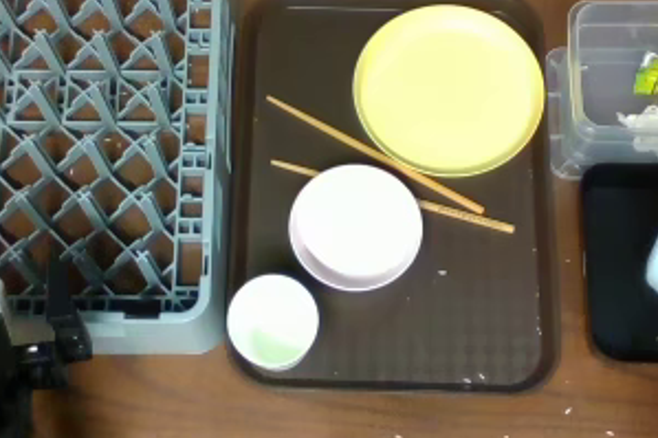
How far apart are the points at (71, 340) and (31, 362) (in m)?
0.038
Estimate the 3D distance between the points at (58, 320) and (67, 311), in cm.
0.9
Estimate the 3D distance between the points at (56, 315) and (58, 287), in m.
0.027
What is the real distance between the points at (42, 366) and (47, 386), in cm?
4.7
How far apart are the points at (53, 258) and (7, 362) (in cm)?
9.1
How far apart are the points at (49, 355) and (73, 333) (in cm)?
3.2
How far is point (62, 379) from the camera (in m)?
0.729
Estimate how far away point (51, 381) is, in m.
0.731
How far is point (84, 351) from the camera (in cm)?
74.1
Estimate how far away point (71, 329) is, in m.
0.714
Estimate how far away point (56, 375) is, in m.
0.718
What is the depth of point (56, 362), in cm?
69.6
